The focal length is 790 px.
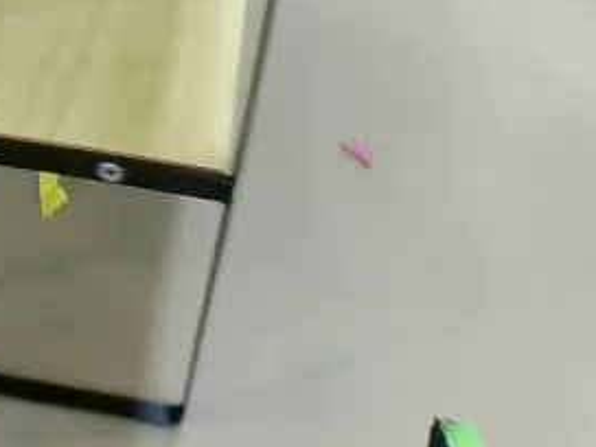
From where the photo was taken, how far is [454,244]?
477mm

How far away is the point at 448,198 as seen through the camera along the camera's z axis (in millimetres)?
503

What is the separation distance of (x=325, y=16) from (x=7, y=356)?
38.3 cm

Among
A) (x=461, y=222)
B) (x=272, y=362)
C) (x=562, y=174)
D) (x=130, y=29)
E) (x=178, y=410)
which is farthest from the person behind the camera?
(x=562, y=174)

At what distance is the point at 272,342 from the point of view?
39.5 centimetres

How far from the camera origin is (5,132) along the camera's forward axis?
0.747 ft

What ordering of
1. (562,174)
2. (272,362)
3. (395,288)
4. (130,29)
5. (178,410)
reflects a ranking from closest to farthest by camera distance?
(130,29) → (178,410) → (272,362) → (395,288) → (562,174)

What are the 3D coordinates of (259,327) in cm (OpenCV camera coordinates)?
(-1.9, 5.3, 40.0)

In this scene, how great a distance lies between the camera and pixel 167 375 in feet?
1.207

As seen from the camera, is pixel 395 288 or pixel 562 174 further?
pixel 562 174

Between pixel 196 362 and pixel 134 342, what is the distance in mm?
33

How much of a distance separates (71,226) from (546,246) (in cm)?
29.5

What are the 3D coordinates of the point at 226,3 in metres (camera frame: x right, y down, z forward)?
(-0.026, -0.086, 0.299)

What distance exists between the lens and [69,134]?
232mm

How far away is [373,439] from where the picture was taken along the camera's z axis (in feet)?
1.217

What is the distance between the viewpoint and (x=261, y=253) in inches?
17.11

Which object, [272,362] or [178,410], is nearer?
[178,410]

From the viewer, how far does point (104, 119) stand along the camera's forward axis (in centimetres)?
24.0

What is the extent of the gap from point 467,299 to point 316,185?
114 mm

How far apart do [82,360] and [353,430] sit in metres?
0.135

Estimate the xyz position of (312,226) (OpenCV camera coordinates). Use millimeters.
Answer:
(9, 2, 457)

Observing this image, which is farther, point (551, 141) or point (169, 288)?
point (551, 141)

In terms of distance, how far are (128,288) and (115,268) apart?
1.4cm
